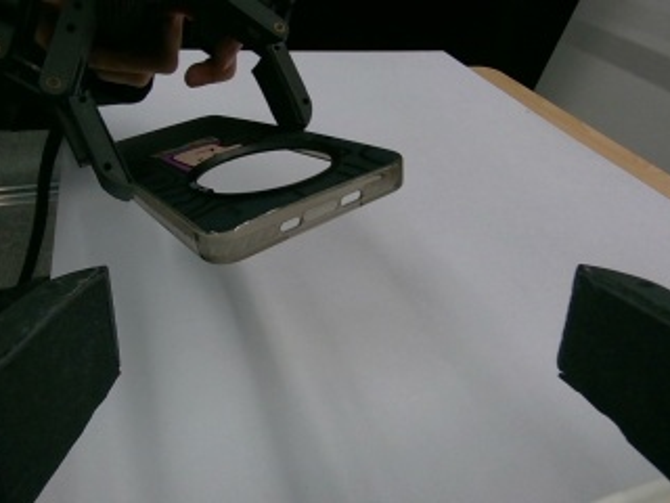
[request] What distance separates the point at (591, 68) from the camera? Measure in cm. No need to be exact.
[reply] approx. 159 cm
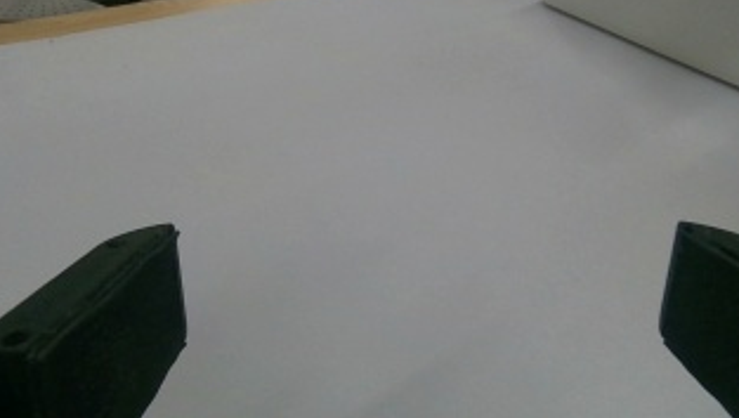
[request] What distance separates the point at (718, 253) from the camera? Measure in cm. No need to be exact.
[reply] approx. 8 cm
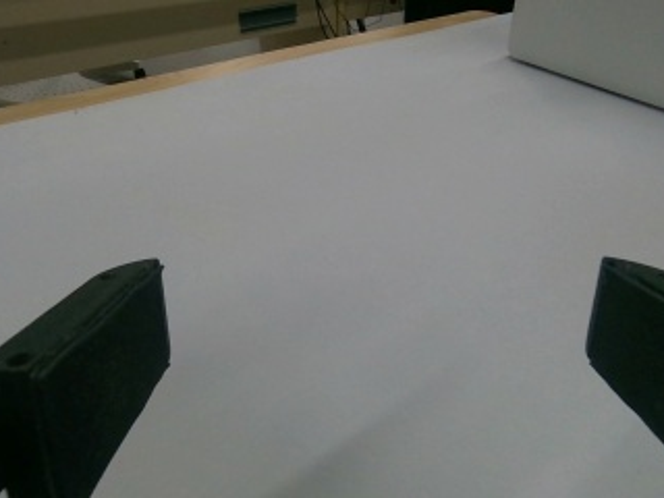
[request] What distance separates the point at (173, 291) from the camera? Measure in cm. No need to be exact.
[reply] approx. 20 cm
